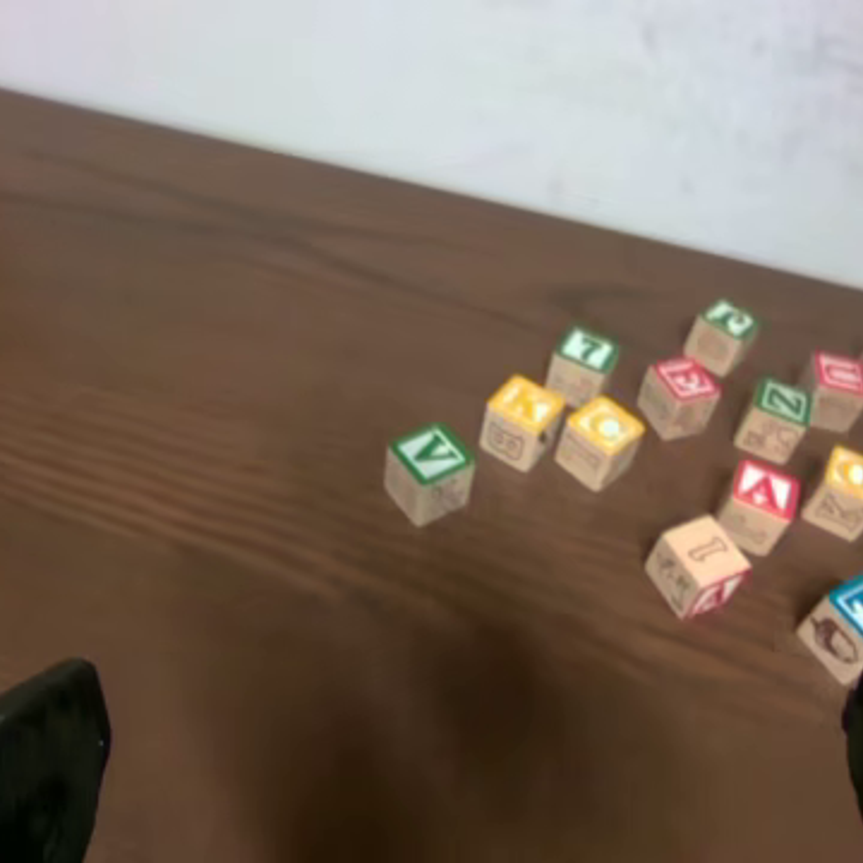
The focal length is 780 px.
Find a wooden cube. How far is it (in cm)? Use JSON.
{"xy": [696, 564], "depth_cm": 33.4}
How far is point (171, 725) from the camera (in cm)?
28.7
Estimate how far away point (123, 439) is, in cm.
37.7
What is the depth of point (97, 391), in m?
0.396
